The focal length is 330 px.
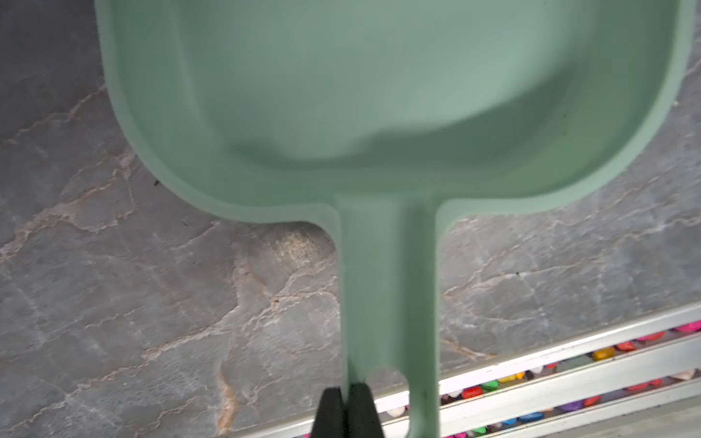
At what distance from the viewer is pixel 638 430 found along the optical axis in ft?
0.599

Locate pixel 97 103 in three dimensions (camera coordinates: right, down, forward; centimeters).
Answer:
(-9.0, -3.8, 11.3)

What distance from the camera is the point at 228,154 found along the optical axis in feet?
0.366

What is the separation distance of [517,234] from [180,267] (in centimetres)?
14.2

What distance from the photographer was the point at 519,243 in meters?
0.139

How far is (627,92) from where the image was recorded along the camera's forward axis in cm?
8.7

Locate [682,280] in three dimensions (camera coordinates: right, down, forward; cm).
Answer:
(14.5, 2.5, 14.9)

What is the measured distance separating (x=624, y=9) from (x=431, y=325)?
0.095 m

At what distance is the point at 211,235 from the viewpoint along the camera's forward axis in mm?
133

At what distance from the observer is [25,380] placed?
0.159 metres

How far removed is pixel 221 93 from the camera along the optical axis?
0.107 meters

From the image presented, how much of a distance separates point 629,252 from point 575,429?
4.18 inches

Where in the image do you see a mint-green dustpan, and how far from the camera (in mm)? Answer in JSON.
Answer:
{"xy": [386, 60], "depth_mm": 107}

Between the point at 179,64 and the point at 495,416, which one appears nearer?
the point at 179,64

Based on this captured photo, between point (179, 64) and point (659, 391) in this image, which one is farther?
point (659, 391)

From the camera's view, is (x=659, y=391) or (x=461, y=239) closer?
(x=461, y=239)

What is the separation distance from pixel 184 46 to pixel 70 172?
0.222ft

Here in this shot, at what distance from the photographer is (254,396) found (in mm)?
167
